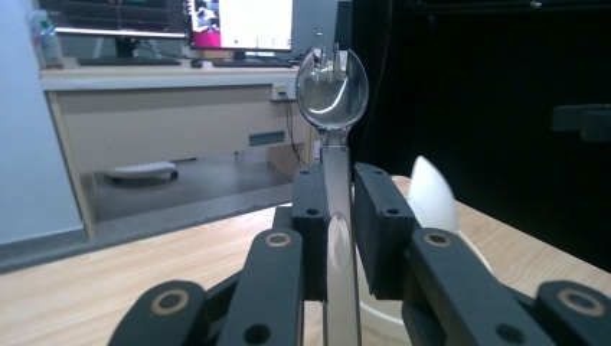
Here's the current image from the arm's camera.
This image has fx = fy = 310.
How much is the distance from the spoon located at x=332, y=92 to the spot at pixel x=107, y=137, in feet? Use a full sentence.
The spot at pixel x=107, y=137 lies at a distance from the spoon located at x=332, y=92 of about 4.8 feet.
Measure how much further back the spot at pixel x=457, y=69 is relative to the spoon located at x=332, y=92. (in feet) Use a full sentence.
The depth gap between the spoon located at x=332, y=92 and the farther spot at pixel x=457, y=69 is 4.1 feet.
What depth would a depth sensor at the camera report for the spot at pixel x=470, y=30, in feet? Use a full sentence.
Looking through the camera, the spot at pixel x=470, y=30 is about 4.2 feet away.
If you measured straight from the spot at pixel x=444, y=137 to the spot at pixel x=457, y=69 with a ruler, what would you get, in feet? Use a full sentence.
The real-world distance between the spot at pixel x=444, y=137 and the spot at pixel x=457, y=69 is approximately 1.0 feet.
What is the depth value of the spot at pixel x=395, y=144, in feet? Use a full sentence.
The distance from the camera to the spot at pixel x=395, y=144 comes out to 5.6 feet.
Check: the spot at pixel x=107, y=137 nearer than 9.4 feet to camera? Write 1 for yes and 0 for no.
1
In this picture, how far from the camera is the spot at pixel x=188, y=202, in feet? Use a full sentence.
By my estimate, the spot at pixel x=188, y=202 is 5.7 feet from the camera.
